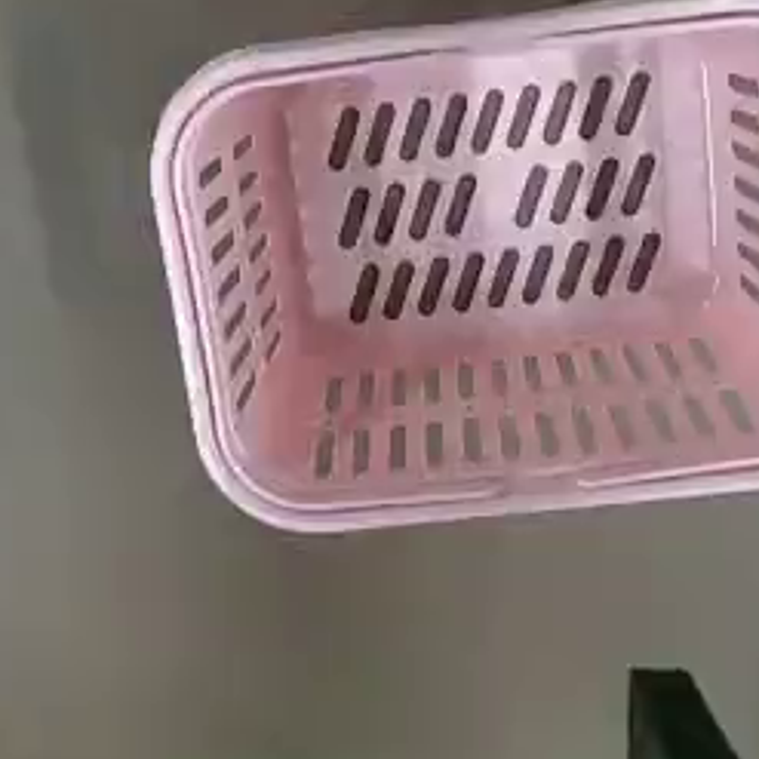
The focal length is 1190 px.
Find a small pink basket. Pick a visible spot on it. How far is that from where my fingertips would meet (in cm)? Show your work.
Where the fingertips would meet: at (295, 680), depth ≈ 15.6 cm
Small pink basket: at (517, 265), depth ≈ 62.1 cm
Forward = object depth - fingertip depth = 62.1 - 15.6 = 46.5 cm
Right of the fingertips ≈ 9.1 cm
Down from the fingertips ≈ -5.4 cm
Total distance = √(forward² + right² + down²) = √(46.5² + 9.1² + (-5.4)²) = 47.7 cm
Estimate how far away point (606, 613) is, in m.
0.67
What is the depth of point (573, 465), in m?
0.50
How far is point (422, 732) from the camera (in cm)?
69.2
